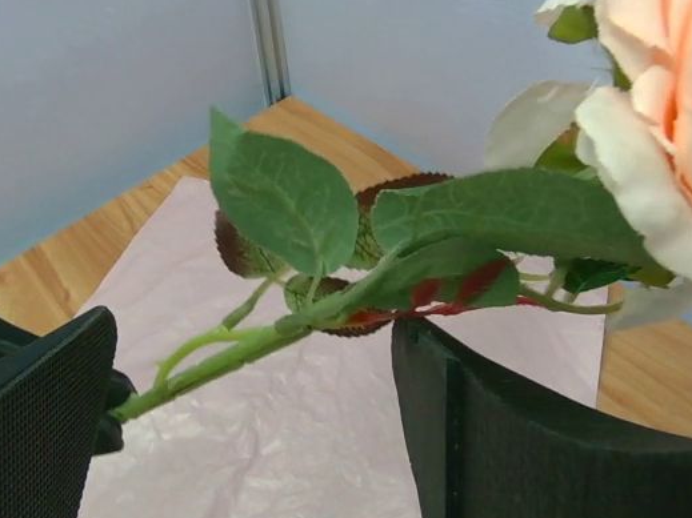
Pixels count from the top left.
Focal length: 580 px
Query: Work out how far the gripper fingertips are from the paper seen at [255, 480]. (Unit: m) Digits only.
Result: 0.403
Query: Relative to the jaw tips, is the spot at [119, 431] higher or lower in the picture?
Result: lower
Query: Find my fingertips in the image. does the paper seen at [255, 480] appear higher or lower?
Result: lower
